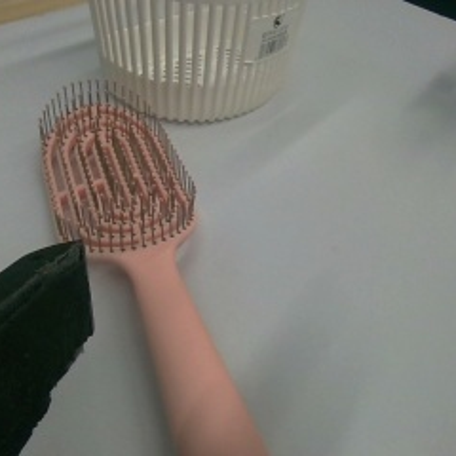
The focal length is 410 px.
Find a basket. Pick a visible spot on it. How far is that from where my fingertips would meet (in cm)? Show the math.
Where the fingertips would meet: pixel (292, 251), depth ≈ 11.2 cm
Basket: pixel (196, 54), depth ≈ 24.4 cm
Ahead = object depth - fingertip depth = 24.4 - 11.2 = 13.2 cm
Right of the fingertips ≈ -4.4 cm
Down from the fingertips ≈ -11.0 cm
Straight-line distance = √(ahead² + right² + down²) = √(13.2² + (-4.4)² + (-11.0)²) = 17.7 cm
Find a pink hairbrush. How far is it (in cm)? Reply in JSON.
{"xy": [122, 190], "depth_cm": 22.1}
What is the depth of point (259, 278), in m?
0.211
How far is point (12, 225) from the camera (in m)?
0.211
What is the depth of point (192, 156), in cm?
26.6
